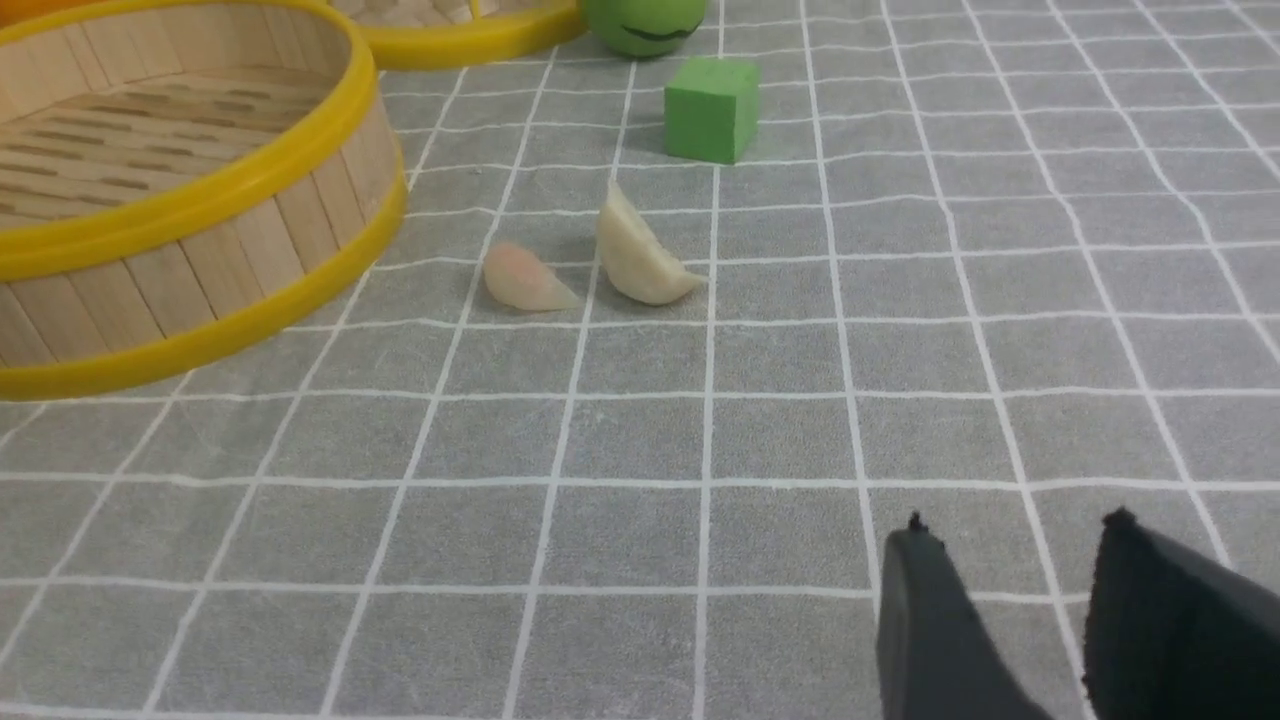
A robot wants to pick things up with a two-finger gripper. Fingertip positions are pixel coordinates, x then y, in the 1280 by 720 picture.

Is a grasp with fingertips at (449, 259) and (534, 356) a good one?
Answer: No

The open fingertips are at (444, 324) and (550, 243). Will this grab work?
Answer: Yes

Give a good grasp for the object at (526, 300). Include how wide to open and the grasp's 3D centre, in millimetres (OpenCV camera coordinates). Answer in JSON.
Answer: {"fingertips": [[487, 317], [554, 266]], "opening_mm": 40, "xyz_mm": [-54, -34, 361]}

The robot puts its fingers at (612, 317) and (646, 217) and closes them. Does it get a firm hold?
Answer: Yes

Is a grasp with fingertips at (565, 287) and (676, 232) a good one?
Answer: Yes

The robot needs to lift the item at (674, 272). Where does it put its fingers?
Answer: [[590, 295], [682, 246]]

